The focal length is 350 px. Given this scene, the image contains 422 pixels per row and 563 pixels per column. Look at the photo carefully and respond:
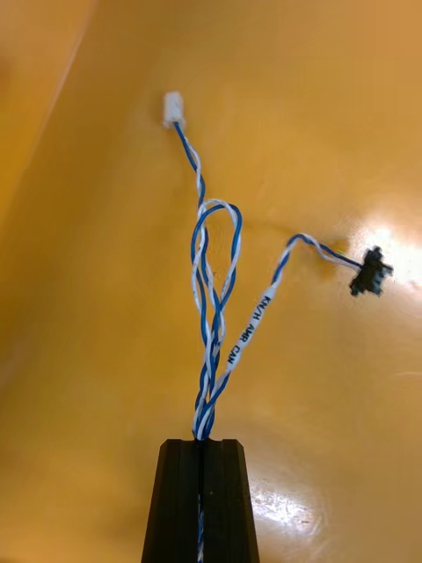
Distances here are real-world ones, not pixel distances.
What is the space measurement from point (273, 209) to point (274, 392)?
6.3 centimetres

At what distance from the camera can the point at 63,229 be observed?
105mm

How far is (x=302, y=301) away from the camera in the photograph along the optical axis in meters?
0.114

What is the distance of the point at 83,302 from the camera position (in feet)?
0.364

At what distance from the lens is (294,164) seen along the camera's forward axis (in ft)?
0.338

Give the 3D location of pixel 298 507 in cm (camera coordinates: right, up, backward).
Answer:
(3.8, -8.9, -13.6)

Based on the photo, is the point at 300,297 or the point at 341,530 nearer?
the point at 300,297

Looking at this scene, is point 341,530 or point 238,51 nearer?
point 238,51

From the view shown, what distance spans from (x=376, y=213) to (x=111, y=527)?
15.1cm

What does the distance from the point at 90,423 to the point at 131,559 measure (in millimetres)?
67

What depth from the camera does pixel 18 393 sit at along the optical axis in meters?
0.118

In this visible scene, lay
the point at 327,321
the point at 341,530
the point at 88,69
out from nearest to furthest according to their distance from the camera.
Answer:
1. the point at 88,69
2. the point at 327,321
3. the point at 341,530

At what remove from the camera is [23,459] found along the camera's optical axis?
12.5cm

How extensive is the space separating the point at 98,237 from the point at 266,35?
0.074m

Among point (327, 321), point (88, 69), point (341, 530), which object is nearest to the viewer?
point (88, 69)

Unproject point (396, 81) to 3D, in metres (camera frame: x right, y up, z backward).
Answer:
(0.055, 0.057, -0.098)

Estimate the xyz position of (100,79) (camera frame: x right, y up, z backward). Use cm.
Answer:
(-2.8, 5.6, -9.5)

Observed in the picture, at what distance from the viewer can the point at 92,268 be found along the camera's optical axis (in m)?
0.108

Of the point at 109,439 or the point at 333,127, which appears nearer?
the point at 333,127

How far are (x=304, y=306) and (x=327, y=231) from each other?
25 millimetres

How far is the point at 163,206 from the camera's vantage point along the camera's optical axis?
105mm

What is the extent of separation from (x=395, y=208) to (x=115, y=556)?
168mm

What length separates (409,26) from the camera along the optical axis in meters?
0.095
